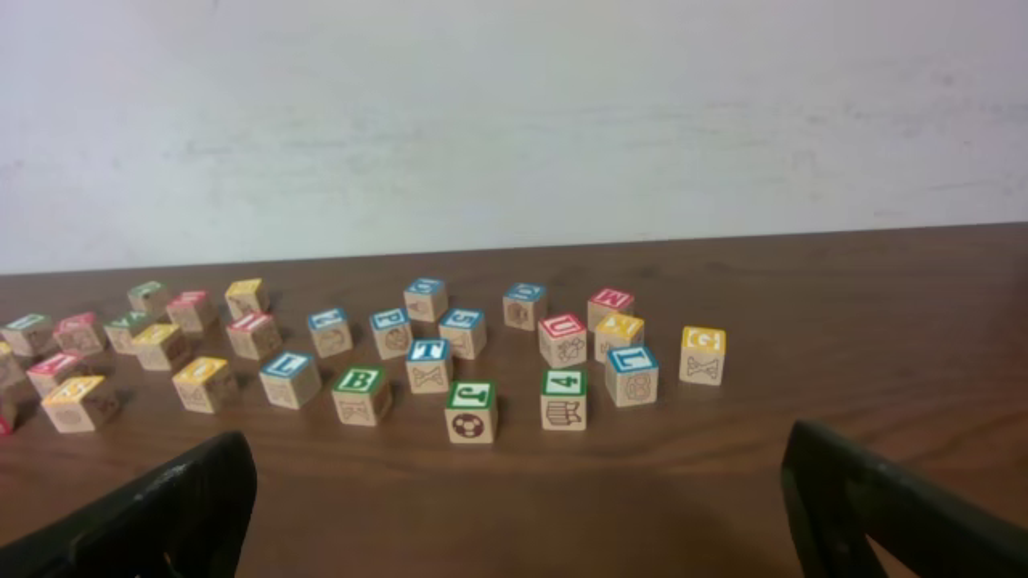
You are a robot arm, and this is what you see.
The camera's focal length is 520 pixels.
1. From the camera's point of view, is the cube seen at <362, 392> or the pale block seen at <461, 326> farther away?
the pale block
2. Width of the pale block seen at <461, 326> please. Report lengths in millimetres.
38 millimetres
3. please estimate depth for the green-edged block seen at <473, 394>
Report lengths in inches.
13.8 inches
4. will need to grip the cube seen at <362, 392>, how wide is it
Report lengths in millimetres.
41 millimetres
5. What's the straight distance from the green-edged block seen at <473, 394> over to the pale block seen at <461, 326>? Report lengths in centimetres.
8.7 centimetres
